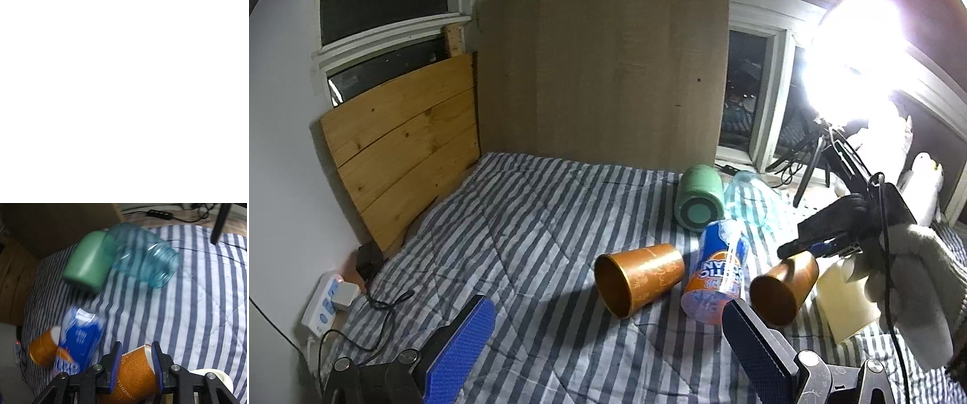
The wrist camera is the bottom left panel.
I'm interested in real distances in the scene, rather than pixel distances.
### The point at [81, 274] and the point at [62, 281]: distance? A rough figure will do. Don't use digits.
Eighteen centimetres

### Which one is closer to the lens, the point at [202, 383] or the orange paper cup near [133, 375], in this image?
The point at [202, 383]

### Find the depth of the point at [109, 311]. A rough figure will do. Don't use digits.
Twenty centimetres

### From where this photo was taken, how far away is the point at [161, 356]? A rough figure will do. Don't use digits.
Eight centimetres

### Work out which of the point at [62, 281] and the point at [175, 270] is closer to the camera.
The point at [175, 270]

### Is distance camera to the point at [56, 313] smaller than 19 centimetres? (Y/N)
N

